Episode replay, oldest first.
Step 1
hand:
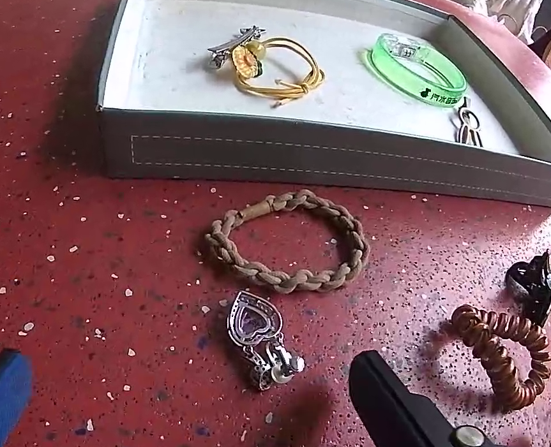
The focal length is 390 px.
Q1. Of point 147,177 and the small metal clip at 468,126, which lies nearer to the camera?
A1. point 147,177

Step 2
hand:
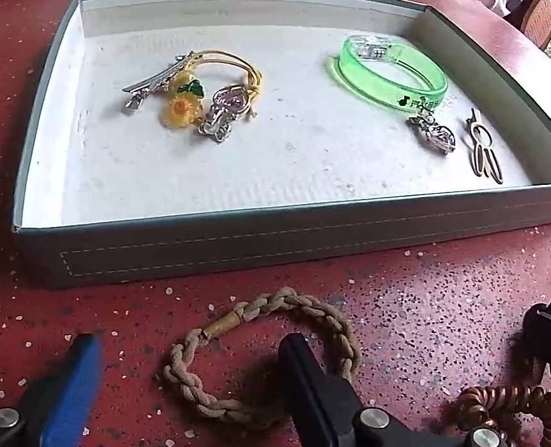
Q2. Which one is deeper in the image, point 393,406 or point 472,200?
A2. point 472,200

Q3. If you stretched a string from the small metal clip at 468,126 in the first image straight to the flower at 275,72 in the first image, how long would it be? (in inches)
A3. 5.2

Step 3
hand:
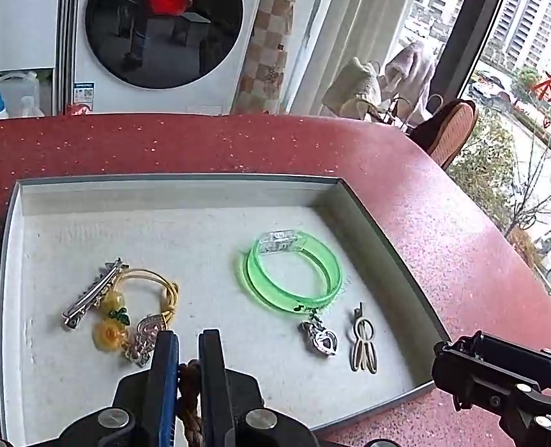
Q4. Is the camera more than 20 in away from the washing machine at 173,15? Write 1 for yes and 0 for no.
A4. 1

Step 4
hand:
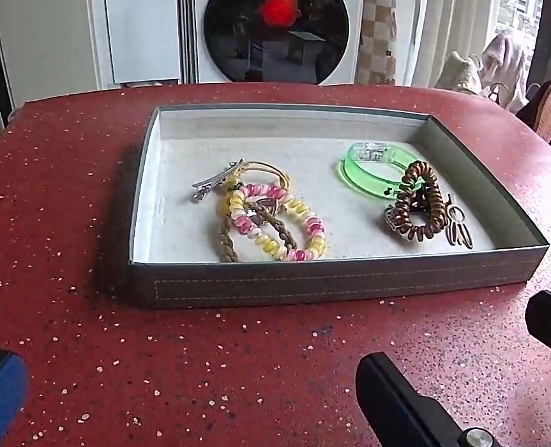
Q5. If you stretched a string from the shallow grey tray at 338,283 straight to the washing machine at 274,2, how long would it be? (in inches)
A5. 46.9

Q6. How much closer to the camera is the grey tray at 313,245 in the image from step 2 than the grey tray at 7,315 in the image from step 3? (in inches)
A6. 1.5

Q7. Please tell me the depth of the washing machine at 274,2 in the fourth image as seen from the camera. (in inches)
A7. 45.0

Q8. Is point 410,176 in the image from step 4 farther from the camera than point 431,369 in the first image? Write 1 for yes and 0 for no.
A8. 1

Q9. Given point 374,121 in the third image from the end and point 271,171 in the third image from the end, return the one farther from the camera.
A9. point 374,121 in the third image from the end

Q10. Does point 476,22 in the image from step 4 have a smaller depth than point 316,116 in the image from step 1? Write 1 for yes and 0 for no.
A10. 0

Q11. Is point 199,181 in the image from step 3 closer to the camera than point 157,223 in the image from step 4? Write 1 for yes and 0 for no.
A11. 0

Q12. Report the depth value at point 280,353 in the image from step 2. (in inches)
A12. 4.6

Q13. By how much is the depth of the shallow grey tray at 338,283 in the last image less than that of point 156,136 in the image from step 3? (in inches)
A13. 7.2

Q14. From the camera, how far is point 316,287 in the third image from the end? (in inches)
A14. 5.8

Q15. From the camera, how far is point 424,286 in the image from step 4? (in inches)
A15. 9.3

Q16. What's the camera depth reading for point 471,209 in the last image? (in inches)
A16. 12.7

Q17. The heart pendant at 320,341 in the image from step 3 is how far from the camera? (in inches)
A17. 10.4

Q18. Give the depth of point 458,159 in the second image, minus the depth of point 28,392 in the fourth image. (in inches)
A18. 2.0

